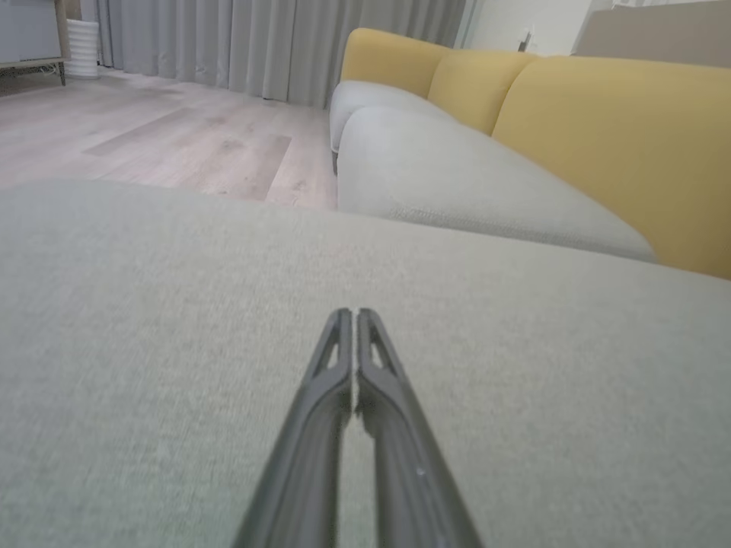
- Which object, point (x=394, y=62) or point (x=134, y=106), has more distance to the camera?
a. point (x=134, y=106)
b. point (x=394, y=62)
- b
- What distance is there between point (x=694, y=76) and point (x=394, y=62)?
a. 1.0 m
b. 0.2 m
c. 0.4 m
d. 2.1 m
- d
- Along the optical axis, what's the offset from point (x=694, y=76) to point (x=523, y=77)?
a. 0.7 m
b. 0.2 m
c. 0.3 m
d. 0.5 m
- a
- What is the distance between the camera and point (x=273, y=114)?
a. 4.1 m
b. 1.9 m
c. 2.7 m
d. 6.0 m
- c
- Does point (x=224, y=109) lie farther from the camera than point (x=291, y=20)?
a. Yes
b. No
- b
